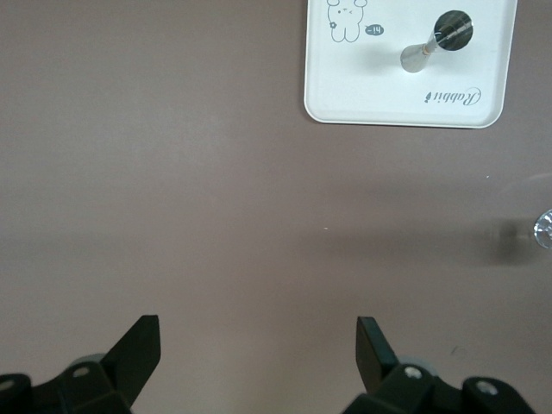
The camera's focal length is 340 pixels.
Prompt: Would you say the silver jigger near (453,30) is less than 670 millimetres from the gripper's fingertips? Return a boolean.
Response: True

